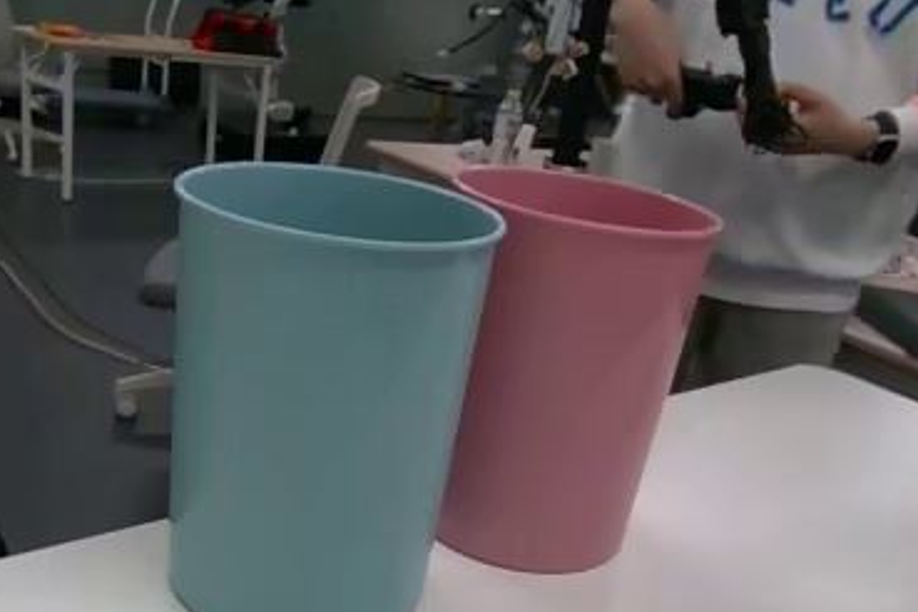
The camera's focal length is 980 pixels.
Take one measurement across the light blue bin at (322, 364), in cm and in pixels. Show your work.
True span ~ 13.0 cm
Edges: (176, 404), (459, 409)
Apparent span = sqrt((459 - 176)**2 + (409 - 404)**2) = 283 px
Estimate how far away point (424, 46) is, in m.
5.740
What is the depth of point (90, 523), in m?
2.020
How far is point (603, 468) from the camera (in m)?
0.548
